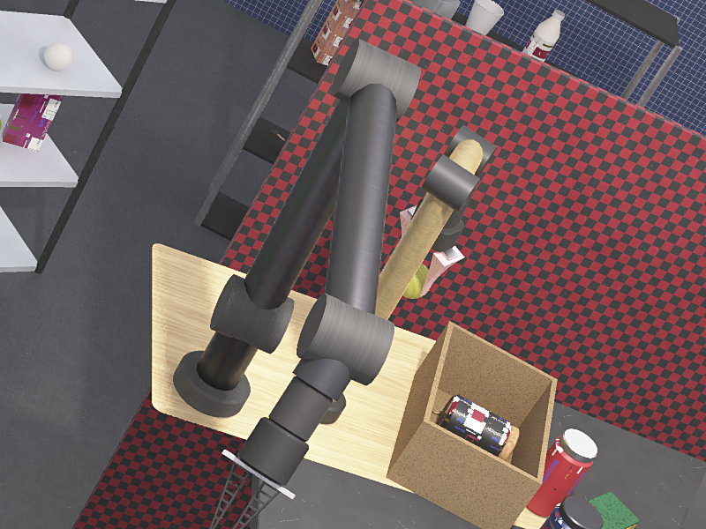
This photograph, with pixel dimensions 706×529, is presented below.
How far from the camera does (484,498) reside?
2.718m

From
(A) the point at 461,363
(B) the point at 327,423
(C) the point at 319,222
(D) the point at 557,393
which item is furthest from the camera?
(D) the point at 557,393

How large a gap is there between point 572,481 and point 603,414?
2.537 ft

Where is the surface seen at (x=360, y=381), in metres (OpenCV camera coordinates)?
(0.009, 0.144, 2.252)

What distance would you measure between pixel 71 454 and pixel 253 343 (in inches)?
56.65

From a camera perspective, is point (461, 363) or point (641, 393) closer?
point (461, 363)

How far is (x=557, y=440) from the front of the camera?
280.7cm

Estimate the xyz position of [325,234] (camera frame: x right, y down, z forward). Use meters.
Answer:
(-0.050, -0.054, 3.316)

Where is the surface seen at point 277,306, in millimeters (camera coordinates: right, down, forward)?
(-107, 59, 2582)

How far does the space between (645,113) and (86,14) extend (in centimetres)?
273.0

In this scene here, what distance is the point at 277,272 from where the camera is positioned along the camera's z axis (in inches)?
100.38

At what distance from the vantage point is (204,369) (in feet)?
8.662

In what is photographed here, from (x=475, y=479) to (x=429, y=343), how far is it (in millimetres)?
431

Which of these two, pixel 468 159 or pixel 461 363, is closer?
pixel 468 159

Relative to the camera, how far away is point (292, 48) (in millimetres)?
4595

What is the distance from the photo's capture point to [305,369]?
2.229m

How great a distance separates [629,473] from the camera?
3.067 m

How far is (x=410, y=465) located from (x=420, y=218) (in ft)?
1.358

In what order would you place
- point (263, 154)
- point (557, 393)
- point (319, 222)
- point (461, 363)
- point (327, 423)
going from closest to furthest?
1. point (319, 222)
2. point (327, 423)
3. point (461, 363)
4. point (557, 393)
5. point (263, 154)

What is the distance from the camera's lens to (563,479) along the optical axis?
279.6 cm

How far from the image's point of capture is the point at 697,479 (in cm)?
315.8

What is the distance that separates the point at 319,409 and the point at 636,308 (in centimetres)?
132.1

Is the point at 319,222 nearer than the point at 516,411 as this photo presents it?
Yes
